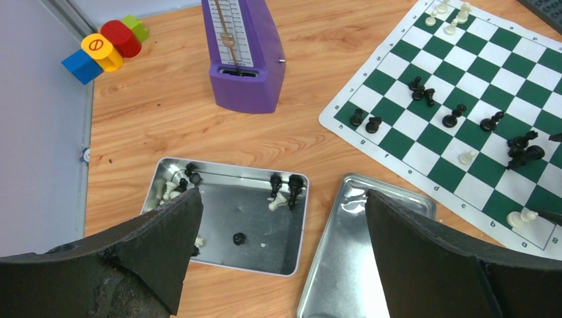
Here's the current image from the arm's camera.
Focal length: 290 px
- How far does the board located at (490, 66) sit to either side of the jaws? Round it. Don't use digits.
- right thirty-one centimetres
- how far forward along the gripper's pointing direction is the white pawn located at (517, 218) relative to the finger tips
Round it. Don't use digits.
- eight centimetres
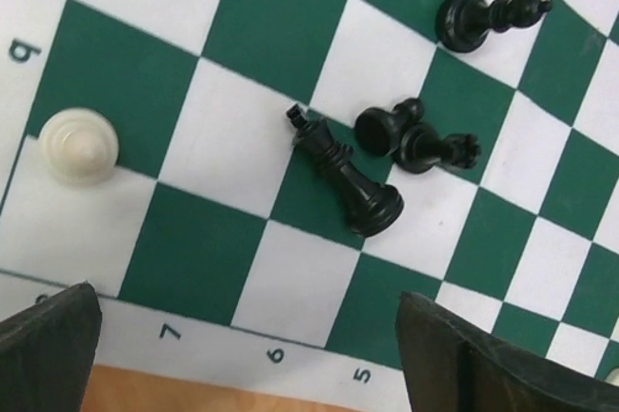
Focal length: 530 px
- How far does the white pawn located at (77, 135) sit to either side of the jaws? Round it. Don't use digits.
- left four centimetres
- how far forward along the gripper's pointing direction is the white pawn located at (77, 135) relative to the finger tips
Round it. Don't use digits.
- three centimetres
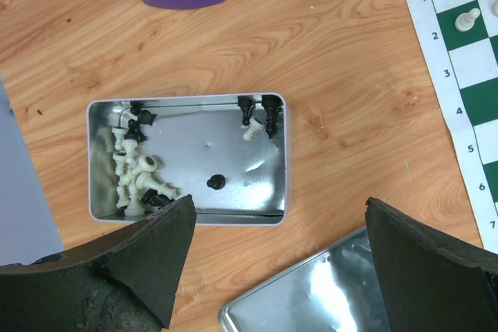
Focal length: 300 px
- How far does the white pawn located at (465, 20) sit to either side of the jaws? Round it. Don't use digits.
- right seventeen centimetres
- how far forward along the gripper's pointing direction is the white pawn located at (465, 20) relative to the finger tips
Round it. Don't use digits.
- nineteen centimetres
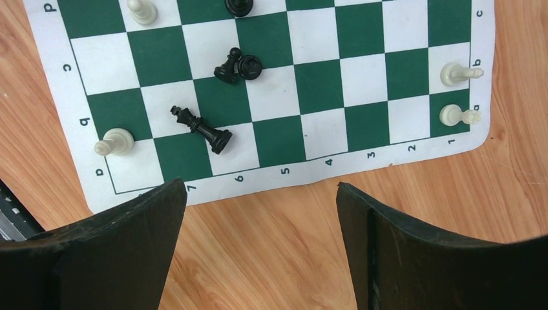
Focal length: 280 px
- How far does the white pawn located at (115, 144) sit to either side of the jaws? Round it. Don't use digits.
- left ten centimetres
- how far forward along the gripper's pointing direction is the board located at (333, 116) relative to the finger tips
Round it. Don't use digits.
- eight centimetres
